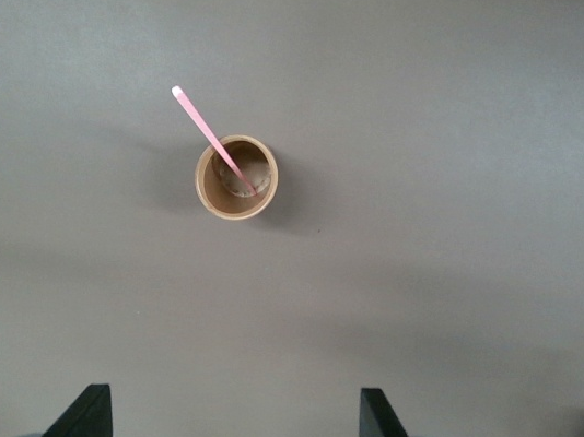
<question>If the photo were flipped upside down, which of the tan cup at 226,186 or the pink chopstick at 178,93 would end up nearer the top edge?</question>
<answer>the tan cup</answer>
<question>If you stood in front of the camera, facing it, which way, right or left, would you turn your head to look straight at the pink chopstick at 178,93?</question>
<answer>right</answer>
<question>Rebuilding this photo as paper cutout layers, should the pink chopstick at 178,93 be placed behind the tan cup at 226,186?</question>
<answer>no</answer>
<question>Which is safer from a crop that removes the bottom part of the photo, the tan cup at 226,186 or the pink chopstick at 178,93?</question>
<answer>the pink chopstick</answer>
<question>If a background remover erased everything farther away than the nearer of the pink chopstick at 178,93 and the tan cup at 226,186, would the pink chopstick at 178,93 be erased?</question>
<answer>no</answer>
